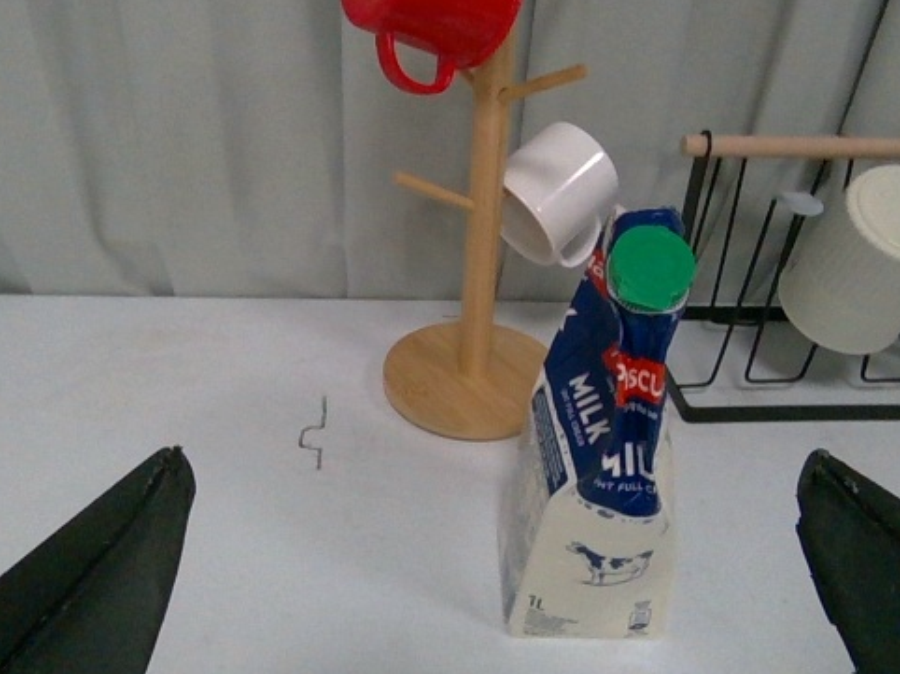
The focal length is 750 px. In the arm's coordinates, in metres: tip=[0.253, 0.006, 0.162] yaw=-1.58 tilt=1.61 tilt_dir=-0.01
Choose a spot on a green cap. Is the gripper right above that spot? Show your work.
Green cap: at (650, 264)
Going straight down, the gripper lands: below the picture
Error right in the picture ≈ 0.078 m
Error up in the picture ≈ 0.165 m
Picture right, in the arm's axes = (cos(yaw), sin(yaw)) = (cos(-1.58), sin(-1.58)) = (-0.009, -1.000)
Picture up, in the arm's axes = (-sin(yaw), cos(yaw)) = (1.000, -0.009)
Move = error right · picture right + error up · picture up = 0.078 · (-0.009, -1.000) + 0.165 · (1.000, -0.009) = (0.164, -0.079) m
New position = tip + move = (0.253, 0.006) + (0.164, -0.079) = (0.417, -0.073) m
Length of the move = √(0.164² + (-0.079)²) = 0.182 m
Lined up (within 0.02 m)? 0.182 ≥ 0.02, so no
